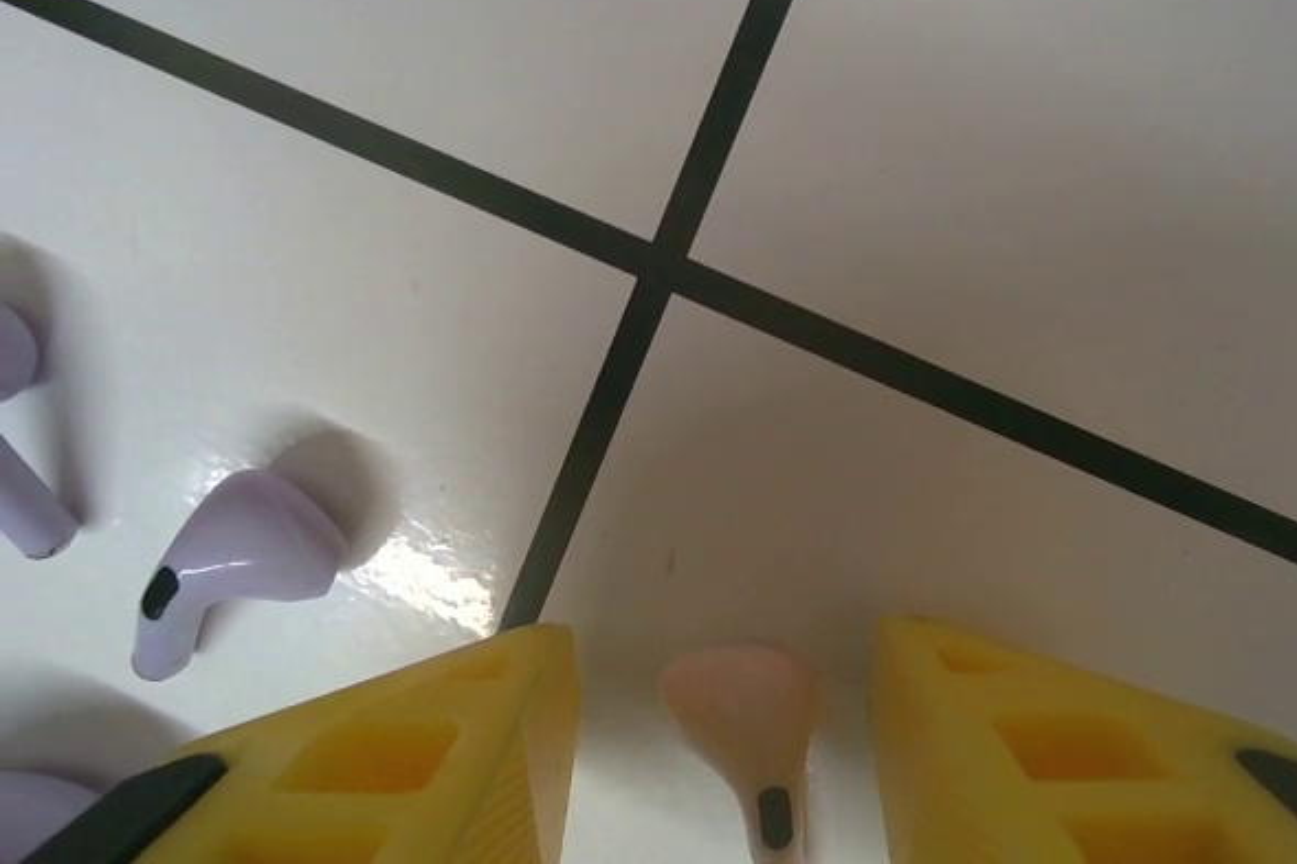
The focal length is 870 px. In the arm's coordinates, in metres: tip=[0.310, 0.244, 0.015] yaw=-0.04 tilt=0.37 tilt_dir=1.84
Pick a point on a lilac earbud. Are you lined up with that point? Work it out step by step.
Lilac earbud: at (234, 568)
Where the gripper would land: (724, 654)
Offset right in the image: about -0.051 m
Offset up in the image: about 0.012 m
Image right, in the arm's axes = (cos(yaw), sin(yaw)) = (cos(-0.04), sin(-0.04)) = (0.999, -0.040)
Image up, in the arm's axes = (-sin(yaw), cos(yaw)) = (0.040, 0.999)
Move = offset right * image right + offset up * image up = -0.051 * (0.999, -0.040) + 0.012 * (0.040, 0.999) = (-0.050, 0.014) m
Goal = tip + move = (0.310, 0.244) + (-0.050, 0.014) = (0.260, 0.258) m
Length of the move = sqrt((-0.050)^2 + 0.014^2) = 0.052 m
Lined up (within 0.02 m)? 0.052 >= 0.02, so no
